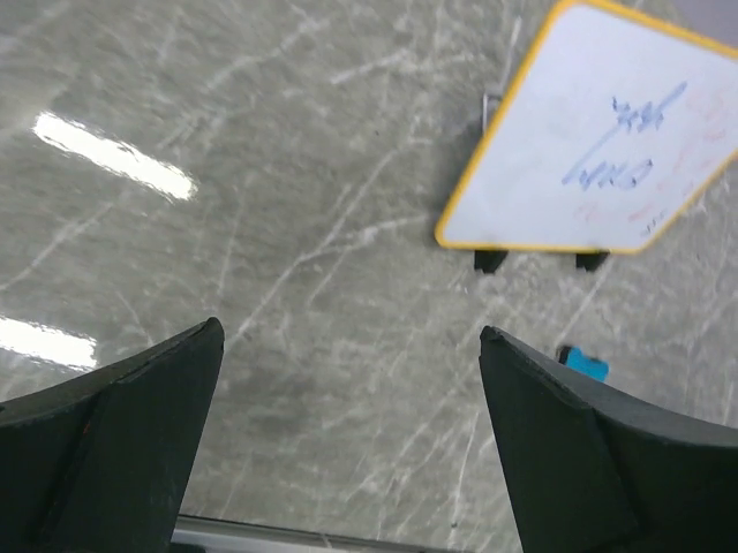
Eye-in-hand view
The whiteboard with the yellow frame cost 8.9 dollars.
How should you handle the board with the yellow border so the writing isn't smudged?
Hold it by its edges, off the writing.
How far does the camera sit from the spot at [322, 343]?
38.6 centimeters
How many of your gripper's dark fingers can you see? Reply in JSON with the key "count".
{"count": 2}
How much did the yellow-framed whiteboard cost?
It cost 8.9 dollars.
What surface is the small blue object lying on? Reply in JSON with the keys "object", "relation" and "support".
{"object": "small blue object", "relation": "on", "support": "grey marble-patterned surface"}
